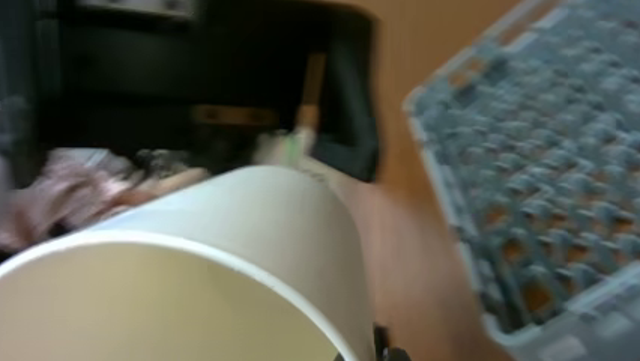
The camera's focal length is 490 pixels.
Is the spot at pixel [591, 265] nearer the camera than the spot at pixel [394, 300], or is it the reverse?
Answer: the spot at pixel [591, 265]
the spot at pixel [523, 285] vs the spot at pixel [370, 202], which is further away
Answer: the spot at pixel [370, 202]
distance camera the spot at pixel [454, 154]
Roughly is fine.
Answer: about 730 mm
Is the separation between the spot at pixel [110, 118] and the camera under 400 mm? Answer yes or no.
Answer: yes
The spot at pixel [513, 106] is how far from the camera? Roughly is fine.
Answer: about 711 mm
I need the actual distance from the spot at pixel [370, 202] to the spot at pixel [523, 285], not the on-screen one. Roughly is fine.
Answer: about 391 mm
